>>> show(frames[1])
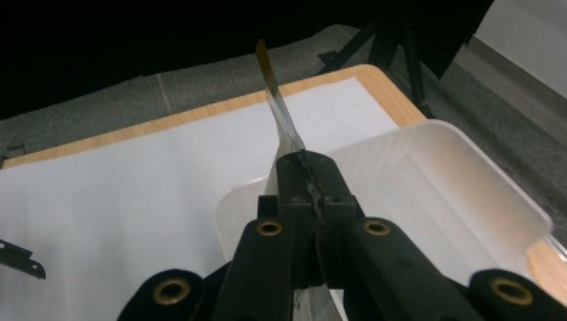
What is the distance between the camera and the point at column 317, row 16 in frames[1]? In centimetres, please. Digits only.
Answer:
134.5
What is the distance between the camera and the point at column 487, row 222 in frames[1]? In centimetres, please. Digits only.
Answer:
27.3
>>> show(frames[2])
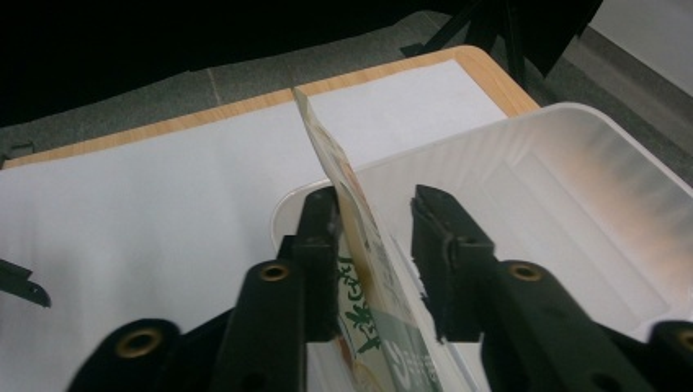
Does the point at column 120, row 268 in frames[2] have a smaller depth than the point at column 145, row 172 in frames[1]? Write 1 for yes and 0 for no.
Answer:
1
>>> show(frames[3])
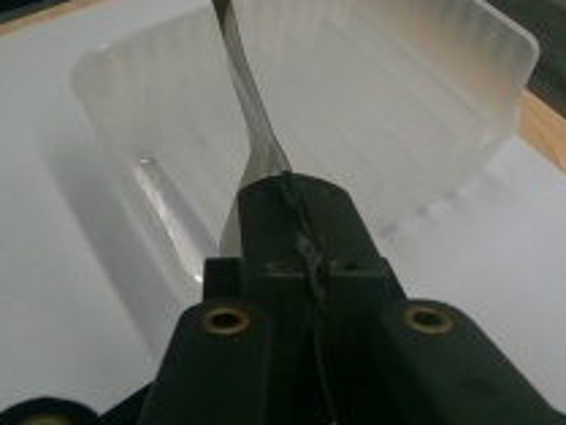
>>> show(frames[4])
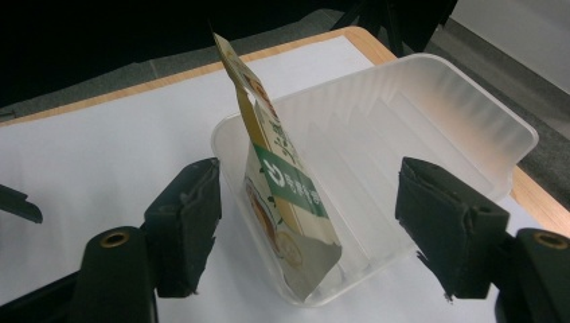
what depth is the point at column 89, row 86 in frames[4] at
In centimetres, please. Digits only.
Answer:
116.2
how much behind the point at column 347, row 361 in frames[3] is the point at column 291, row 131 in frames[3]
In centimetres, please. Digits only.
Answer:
24.9
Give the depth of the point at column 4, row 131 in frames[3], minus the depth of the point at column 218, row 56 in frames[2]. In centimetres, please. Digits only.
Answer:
-79.0
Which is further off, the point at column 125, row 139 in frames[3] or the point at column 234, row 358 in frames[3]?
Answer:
point at column 125, row 139 in frames[3]
